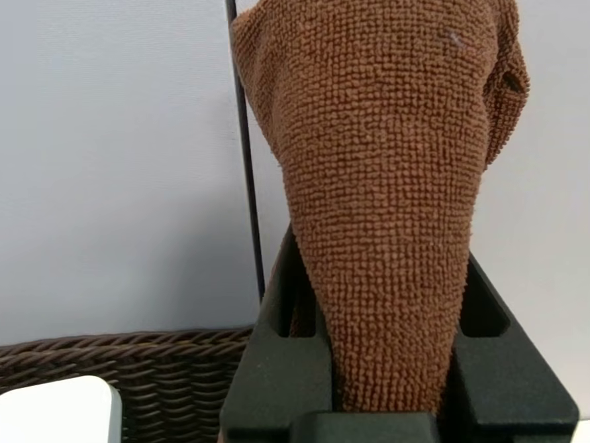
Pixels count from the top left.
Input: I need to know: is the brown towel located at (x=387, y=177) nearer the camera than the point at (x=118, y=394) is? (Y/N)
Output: Y
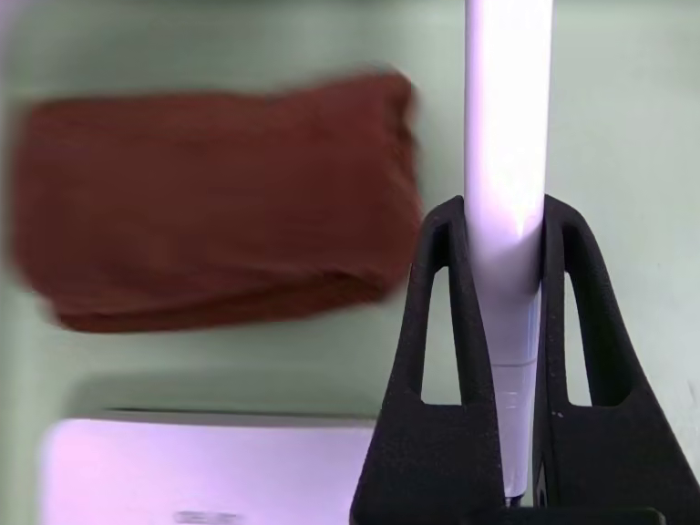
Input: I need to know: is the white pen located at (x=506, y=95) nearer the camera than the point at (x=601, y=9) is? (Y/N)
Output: Y
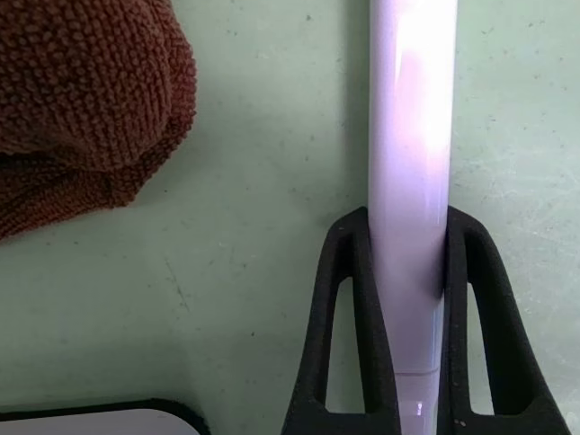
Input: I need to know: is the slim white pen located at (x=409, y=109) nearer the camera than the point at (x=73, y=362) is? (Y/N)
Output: Y
